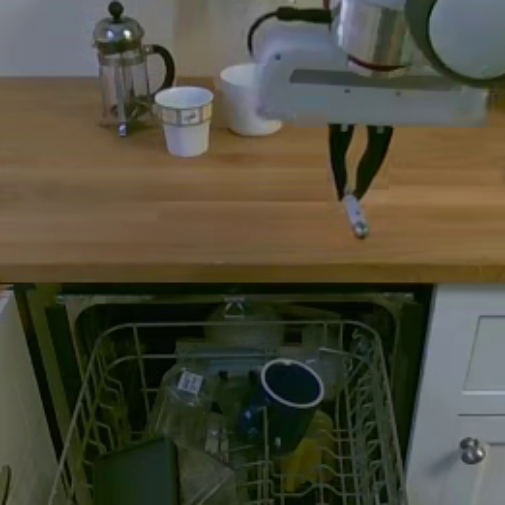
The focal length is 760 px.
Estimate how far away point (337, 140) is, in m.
0.699
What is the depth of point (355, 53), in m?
0.599
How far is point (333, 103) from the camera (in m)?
0.658
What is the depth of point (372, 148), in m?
0.707
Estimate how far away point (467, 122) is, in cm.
67.4
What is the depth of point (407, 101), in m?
0.657
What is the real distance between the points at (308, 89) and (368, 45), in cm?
7.4
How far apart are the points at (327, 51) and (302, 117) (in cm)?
6.7
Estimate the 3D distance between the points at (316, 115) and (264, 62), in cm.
6.8
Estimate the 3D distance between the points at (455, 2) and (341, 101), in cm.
21.2
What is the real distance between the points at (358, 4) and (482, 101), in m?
0.151
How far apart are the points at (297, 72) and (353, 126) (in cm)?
7.9
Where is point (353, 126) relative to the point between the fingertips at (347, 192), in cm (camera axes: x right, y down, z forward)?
-0.3, -4.3, -8.0
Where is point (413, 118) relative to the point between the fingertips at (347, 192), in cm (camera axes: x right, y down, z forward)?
4.8, -4.6, -9.5
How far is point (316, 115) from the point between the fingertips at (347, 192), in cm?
11.6
